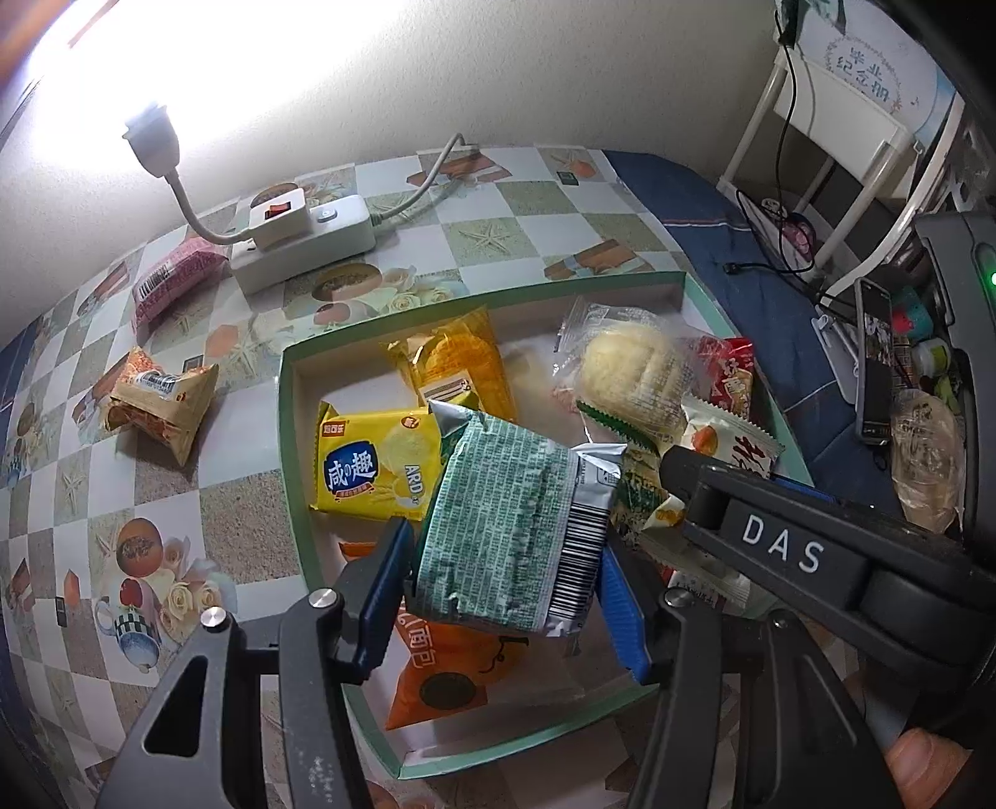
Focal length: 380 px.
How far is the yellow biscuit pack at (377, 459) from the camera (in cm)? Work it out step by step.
True size ≈ 4.7 cm
Endpoints: (374, 518), (380, 412)
Size in pixels = sqrt((380 - 374)^2 + (518 - 412)^2) = 106 px
Distance from the camera = focal length * true size / size in pixels = 380 * 4.7 / 106 = 16.8 cm
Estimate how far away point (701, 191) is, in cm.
38.5
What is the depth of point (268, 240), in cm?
21.8
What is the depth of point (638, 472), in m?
0.181
